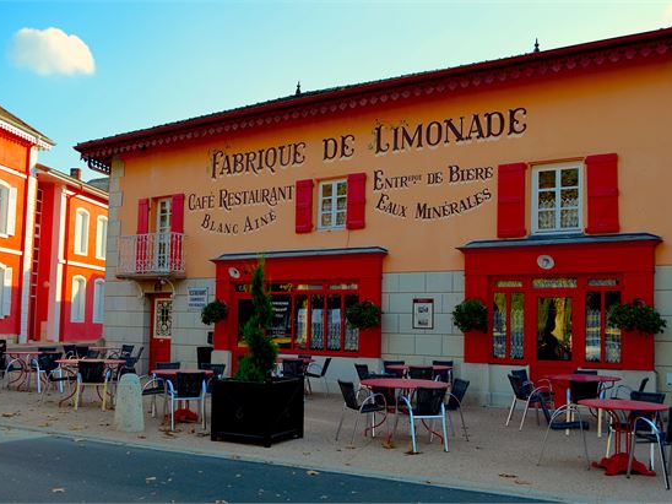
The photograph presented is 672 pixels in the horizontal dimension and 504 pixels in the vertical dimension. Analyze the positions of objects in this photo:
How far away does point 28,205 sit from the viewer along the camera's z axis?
2706 cm

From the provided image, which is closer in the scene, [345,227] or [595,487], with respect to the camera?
[595,487]

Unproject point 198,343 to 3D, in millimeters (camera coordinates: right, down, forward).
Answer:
(-3400, 2266, 17441)

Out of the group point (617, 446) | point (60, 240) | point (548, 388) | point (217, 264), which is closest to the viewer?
point (617, 446)

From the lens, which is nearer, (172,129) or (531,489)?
(531,489)

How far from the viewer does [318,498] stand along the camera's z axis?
645cm

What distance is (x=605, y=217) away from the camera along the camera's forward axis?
41.8ft

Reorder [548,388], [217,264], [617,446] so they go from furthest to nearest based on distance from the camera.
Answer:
[217,264] → [548,388] → [617,446]

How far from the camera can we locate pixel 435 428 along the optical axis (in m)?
10.7

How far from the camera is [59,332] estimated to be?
29317 mm

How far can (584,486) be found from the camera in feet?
23.7

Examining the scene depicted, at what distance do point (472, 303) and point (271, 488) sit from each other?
24.3ft

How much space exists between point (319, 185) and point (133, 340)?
6768 mm

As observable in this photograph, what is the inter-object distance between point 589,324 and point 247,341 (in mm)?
6596

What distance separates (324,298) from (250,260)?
2.14m

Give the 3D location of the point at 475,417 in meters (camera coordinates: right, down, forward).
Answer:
(2.32, 2.76, 11.91)

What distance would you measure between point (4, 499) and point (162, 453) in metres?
2.53

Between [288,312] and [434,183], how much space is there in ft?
14.5

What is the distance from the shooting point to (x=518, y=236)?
44.3 ft

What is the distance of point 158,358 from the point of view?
18.6m

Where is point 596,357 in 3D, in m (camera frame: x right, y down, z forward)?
(4.58, 1.85, 12.61)

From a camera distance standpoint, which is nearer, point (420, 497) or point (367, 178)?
point (420, 497)

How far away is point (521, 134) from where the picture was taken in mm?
13751
